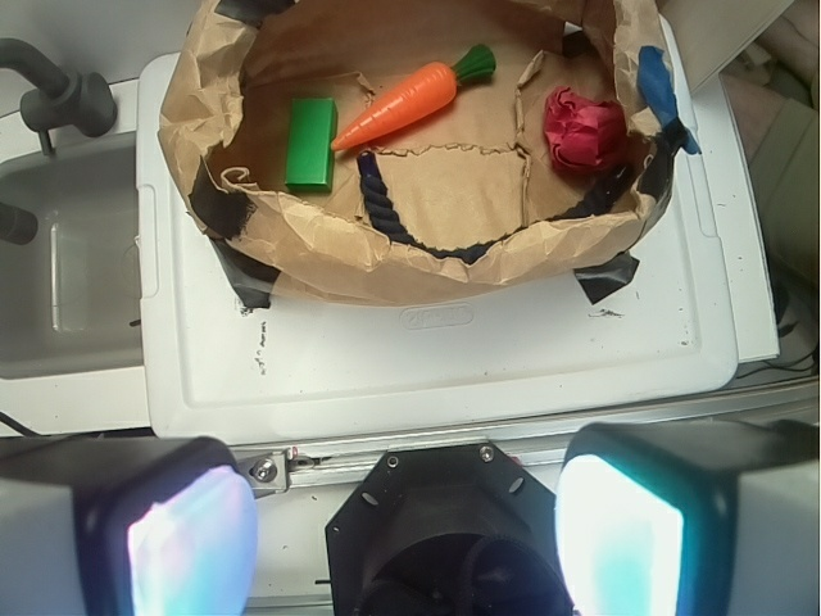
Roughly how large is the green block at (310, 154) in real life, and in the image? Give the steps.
Actual size ≈ 6.5 cm
Edges: (307, 191), (315, 99)
Apparent size = √((315 - 307)² + (191 - 99)²) = 92 px
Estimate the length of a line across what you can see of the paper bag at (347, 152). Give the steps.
Actual size ≈ 22.2 cm
Edges: (164, 152), (670, 152)
Apparent size = 670 - 164 = 506 px
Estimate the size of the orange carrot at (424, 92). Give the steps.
Actual size ≈ 12.7 cm
Edges: (331, 148), (491, 52)
Apparent size = √((491 - 331)² + (148 - 52)²) = 187 px
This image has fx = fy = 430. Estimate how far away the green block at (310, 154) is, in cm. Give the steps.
Distance from the camera = focal length × actual size / apparent size = 430 × 6.5 / 92 = 30.4 cm
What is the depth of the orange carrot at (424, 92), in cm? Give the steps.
Distance from the camera = focal length × actual size / apparent size = 430 × 12.7 / 187 = 29.2 cm
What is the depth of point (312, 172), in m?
0.281
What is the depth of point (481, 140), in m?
0.290
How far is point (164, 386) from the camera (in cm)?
28.7
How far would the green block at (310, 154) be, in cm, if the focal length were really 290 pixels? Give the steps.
Distance from the camera = focal length × actual size / apparent size = 290 × 6.5 / 92 = 20.5 cm
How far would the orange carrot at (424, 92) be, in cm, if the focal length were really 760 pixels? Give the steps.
Distance from the camera = focal length × actual size / apparent size = 760 × 12.7 / 187 = 51.6 cm
